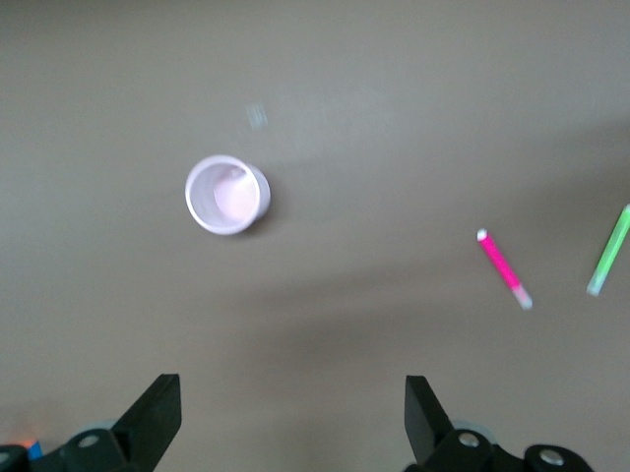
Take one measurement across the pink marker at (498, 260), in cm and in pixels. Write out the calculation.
Real size: about 14.2 cm
Edges: (478, 230), (530, 308)
Apparent size = sqrt((530 - 478)^2 + (308 - 230)^2) = 94 px
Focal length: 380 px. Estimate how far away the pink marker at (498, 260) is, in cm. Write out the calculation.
Depth = focal length * real size / apparent size = 380 * 14.2 / 94 = 57.4 cm
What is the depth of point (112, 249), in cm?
55.5
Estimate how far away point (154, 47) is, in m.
0.512
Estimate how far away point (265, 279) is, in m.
0.557
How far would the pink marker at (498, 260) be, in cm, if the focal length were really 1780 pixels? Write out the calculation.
Depth = focal length * real size / apparent size = 1780 * 14.2 / 94 = 268.9 cm
